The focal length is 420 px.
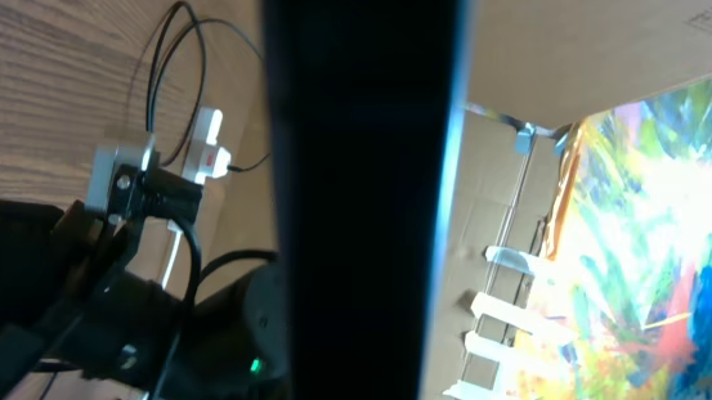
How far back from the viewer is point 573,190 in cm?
119.0

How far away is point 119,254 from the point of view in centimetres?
20.4

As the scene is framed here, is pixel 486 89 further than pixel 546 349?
No

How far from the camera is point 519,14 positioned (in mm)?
656

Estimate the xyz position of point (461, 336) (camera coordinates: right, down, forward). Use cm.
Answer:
(29.6, 38.4, 116.7)

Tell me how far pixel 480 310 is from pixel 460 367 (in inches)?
6.74

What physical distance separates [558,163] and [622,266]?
1.206 feet

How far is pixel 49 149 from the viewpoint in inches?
12.60

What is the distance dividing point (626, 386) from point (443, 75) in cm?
155.7

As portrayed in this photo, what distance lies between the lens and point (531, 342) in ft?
3.92

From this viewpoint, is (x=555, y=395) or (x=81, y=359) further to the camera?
(x=555, y=395)

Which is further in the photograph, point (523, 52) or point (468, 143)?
point (468, 143)

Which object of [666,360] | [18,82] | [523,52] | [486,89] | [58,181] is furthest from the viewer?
[666,360]

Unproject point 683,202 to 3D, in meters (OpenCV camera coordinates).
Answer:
(0.969, 0.008, 1.235)

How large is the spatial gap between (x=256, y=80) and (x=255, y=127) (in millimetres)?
142

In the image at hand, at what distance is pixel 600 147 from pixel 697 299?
56.7 cm

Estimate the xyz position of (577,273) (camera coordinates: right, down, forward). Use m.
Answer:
(0.639, 0.212, 1.203)

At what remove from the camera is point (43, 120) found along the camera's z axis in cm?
30.3

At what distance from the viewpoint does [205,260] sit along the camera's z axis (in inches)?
41.67

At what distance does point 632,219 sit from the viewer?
1.22 metres

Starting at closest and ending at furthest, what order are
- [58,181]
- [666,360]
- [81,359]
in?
1. [81,359]
2. [58,181]
3. [666,360]

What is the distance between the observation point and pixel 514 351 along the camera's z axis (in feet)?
3.90

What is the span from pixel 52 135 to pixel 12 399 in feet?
0.80
